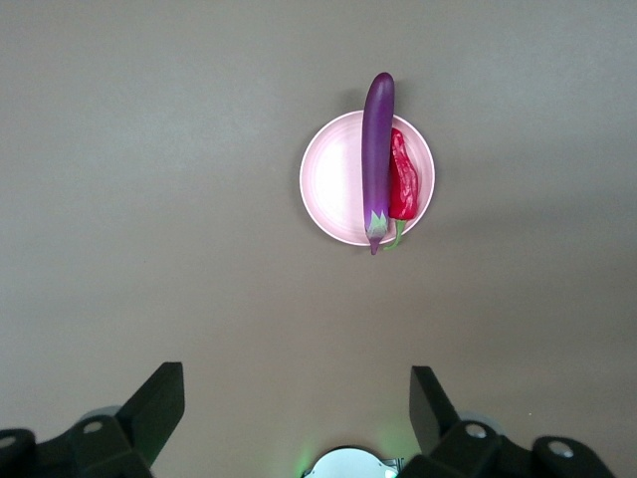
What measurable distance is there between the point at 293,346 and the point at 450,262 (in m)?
0.298

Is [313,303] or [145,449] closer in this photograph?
[145,449]

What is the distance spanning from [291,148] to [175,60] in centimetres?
20.8

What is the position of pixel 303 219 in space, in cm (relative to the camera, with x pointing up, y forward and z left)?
(3.7, 61.0, 2.9)

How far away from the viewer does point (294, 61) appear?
1.815 feet

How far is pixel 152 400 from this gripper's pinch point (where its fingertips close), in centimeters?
6.1

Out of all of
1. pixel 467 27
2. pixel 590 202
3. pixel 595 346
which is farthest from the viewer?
pixel 595 346

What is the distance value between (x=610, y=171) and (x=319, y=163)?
0.442 metres

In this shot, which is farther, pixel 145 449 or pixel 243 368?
pixel 243 368

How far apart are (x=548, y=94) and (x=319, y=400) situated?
61.5 cm

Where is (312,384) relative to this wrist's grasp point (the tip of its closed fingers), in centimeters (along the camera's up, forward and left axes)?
(-18.8, 51.8, 0.7)

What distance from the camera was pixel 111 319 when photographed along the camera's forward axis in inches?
25.96

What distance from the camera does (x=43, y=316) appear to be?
0.660 meters

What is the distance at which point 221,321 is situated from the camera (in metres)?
0.656

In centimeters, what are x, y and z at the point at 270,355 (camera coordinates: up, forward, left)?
(-19.4, 66.9, 8.9)

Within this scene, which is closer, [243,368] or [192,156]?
[192,156]

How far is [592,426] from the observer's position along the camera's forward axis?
0.688 m

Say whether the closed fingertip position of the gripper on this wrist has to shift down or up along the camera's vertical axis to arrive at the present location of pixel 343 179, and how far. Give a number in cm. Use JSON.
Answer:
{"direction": "up", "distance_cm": 15.8}

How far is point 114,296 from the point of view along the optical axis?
2.128ft

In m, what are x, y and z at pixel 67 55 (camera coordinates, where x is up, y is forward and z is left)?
(0.273, 0.556, 0.370)

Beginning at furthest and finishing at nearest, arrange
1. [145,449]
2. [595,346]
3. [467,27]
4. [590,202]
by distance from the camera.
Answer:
[595,346] > [590,202] > [467,27] > [145,449]

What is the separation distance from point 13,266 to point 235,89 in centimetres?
47.6

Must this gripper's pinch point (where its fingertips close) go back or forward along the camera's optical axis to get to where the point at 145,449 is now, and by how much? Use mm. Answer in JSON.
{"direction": "back", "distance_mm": 44}

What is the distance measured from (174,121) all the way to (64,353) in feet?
1.493

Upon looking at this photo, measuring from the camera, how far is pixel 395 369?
67.1cm

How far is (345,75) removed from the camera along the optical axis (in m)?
0.557

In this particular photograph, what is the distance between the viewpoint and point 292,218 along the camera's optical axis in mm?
610
